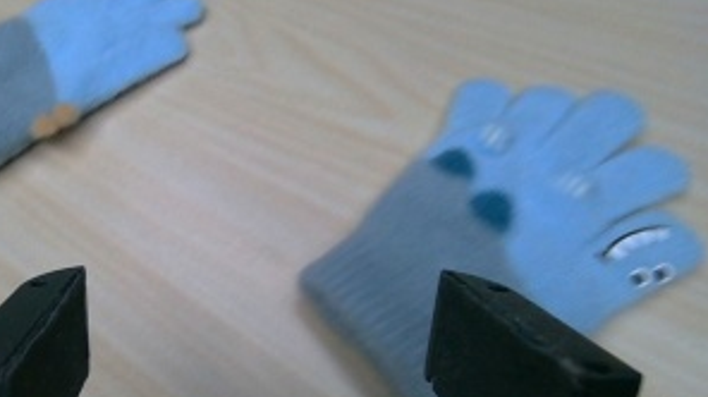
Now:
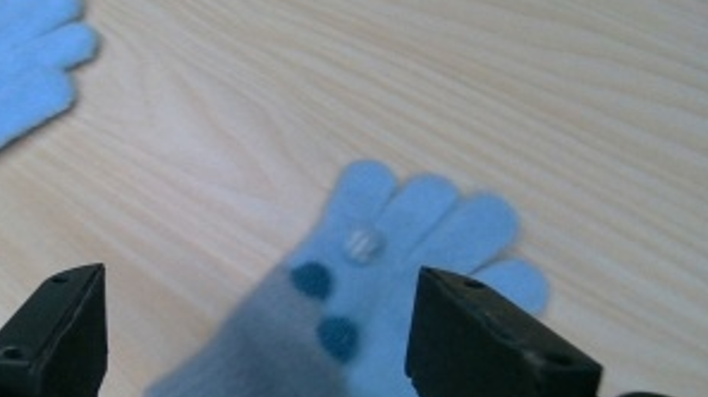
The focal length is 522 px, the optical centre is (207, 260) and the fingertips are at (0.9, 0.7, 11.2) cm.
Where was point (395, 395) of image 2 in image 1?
[560, 263]
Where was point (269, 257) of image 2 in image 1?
[396, 164]
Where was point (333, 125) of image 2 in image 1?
[437, 58]
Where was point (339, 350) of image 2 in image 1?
[500, 216]
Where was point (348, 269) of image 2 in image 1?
[485, 157]
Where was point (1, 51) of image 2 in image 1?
[116, 16]
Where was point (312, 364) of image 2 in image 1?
[465, 238]
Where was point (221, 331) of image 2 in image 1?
[365, 220]
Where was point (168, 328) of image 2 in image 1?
[306, 230]
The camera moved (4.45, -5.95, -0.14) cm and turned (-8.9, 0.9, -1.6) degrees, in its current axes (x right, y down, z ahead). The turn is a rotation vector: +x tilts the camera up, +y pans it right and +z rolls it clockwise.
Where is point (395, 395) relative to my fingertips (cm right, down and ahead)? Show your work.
Same point in image 1: (560, 263)
Lens distortion: small
With the camera's turn undone = (560, 263) rotated by (8.9, -0.9, 1.6) degrees = (552, 192)
Disparity in y = 192 - 395 = -203 px
Pixels from centre = 192 - 260 = -68 px
Depth = (focal length · move down - pixels from centre · move ahead) / disparity = (522 · (-5.95) - (-68) · (-0.14)) / (-203) = (-3105.9 - 9.52) / (-203) = -3115.42 / (-203) = 15.3 cm
Right of the camera = (x - centre x) · depth / focal length = (395 - 207) · 15.3 / 522 = 5.5 cm
Down from the camera = (y - centre y) · depth / focal length = (395 - 260) · 15.3 / 522 = 4.0 cm
From the fingertips = (right, down, depth) - fingertips = (5.5, 4.0, 15.3) - (0.9, 0.7, 11.2) = (4.6, 3.3, 4.1) cm
If I closed now, would that point be between the fingertips? no
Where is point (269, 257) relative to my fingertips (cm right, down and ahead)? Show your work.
Same point in image 1: (396, 164)
Lens distortion: small
With the camera's turn undone = (396, 164) rotated by (8.9, -0.9, 1.6) degrees = (398, 83)
Disparity in y = 83 - 257 = -174 px
Pixels from centre = 83 - 260 = -177 px
Depth = (focal length · move down - pixels from centre · move ahead) / disparity = (522 · (-5.95) - (-177) · (-0.14)) / (-174) = (-3105.9 - 24.78) / (-174) = -3130.68 / (-174) = 18.0 cm
Right of the camera = (x - centre x) · depth / focal length = (269 - 207) · 18.0 / 522 = 2.1 cm
Down from the camera = (y - centre y) · depth / focal length = (257 - 260) · 18.0 / 522 = -0.1 cm
From the fingertips = (right, down, depth) - fingertips = (2.1, -0.1, 18.0) - (0.9, 0.7, 11.2) = (1.2, -0.8, 6.8) cm
If I closed now, would that point be between the fingertips? no
